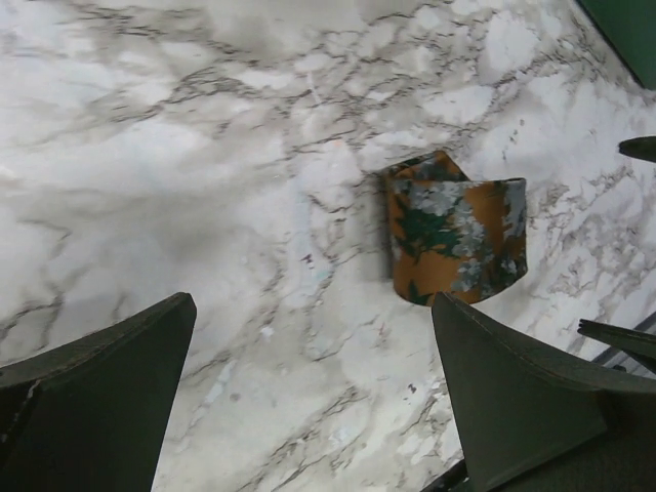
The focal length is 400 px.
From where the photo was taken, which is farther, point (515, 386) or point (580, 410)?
point (515, 386)

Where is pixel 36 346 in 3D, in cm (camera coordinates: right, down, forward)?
(-12.3, 4.0, 16.5)

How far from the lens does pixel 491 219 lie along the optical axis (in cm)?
22.2

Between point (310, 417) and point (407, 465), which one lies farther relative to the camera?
point (407, 465)

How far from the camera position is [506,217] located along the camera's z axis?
231 millimetres

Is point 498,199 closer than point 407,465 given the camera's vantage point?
Yes

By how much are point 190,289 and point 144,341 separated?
90mm

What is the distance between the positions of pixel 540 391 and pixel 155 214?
0.17m

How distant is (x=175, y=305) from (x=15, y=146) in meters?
0.09

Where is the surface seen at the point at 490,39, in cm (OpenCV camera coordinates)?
(11.8, -15.7, 29.5)

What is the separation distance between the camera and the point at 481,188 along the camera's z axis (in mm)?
213

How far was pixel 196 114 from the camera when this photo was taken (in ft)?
0.62

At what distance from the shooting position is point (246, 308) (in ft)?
0.71

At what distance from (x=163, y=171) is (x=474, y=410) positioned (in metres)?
0.16

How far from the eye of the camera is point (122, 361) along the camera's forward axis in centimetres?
9.8

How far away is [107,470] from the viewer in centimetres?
9.1

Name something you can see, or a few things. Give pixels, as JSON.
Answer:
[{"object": "rolled tie", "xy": [456, 239]}]

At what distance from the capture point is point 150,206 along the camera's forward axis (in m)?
0.18
